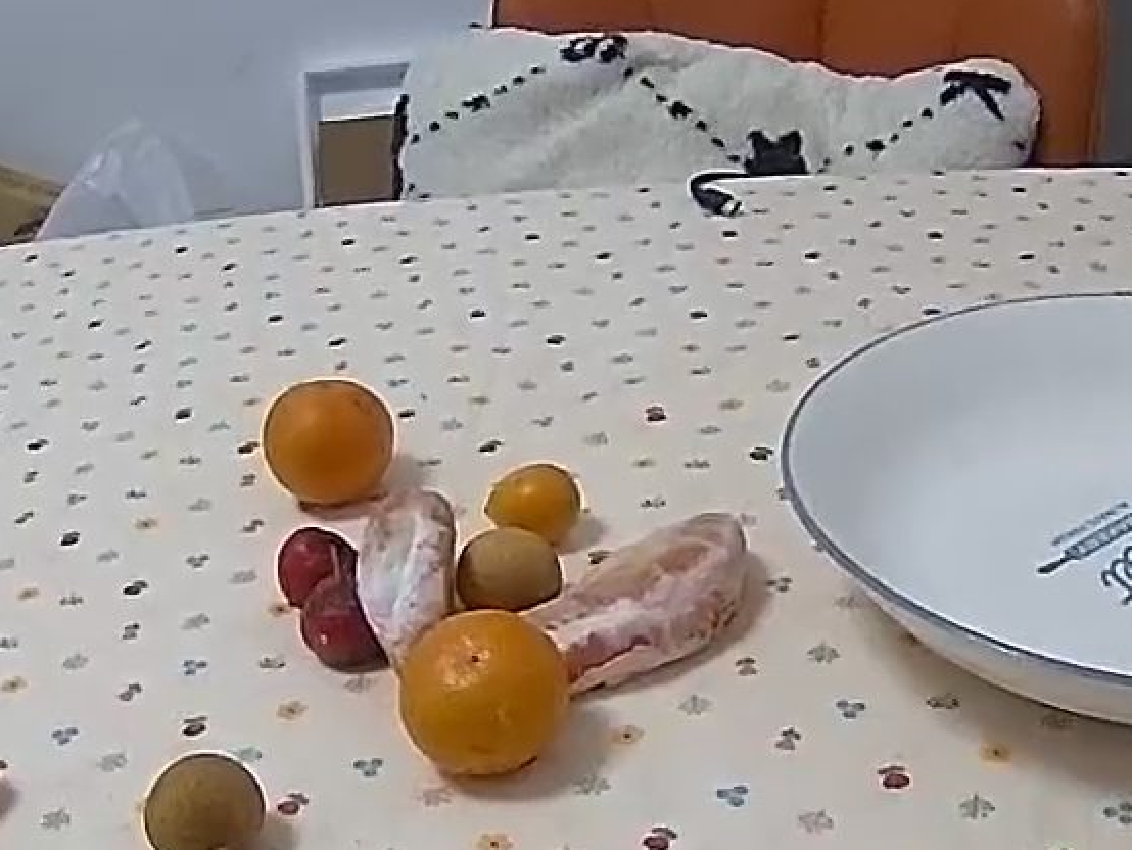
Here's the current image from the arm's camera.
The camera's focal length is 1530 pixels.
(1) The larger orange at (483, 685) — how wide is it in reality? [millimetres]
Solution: approx. 39 mm
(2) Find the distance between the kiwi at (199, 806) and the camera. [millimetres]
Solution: approx. 334 mm
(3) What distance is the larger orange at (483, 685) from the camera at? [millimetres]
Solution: approx. 346 mm
